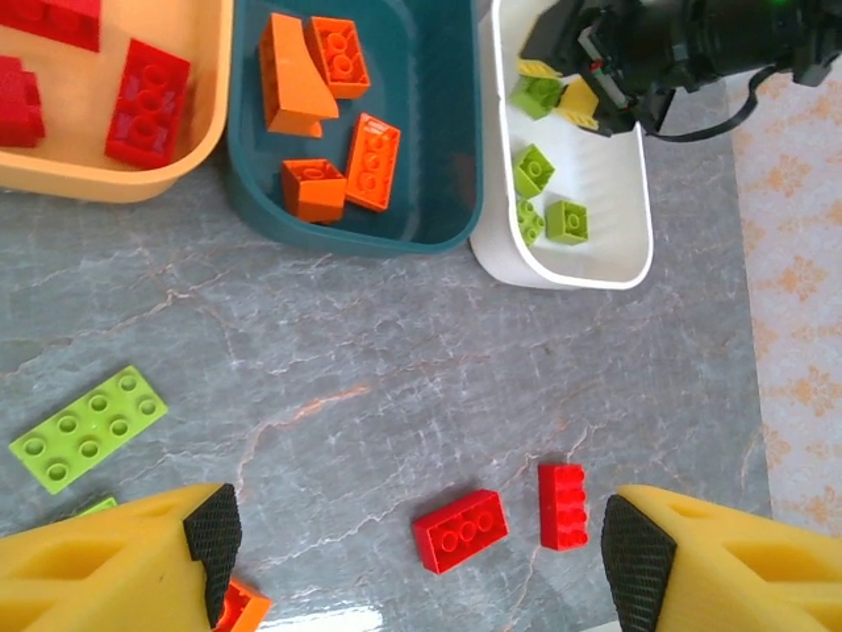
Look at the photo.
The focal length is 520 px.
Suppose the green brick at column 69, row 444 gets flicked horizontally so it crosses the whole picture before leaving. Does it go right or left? right
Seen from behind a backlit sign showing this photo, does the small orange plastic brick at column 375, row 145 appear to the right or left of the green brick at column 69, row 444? left
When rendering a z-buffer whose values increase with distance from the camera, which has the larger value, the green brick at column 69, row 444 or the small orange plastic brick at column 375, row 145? the small orange plastic brick
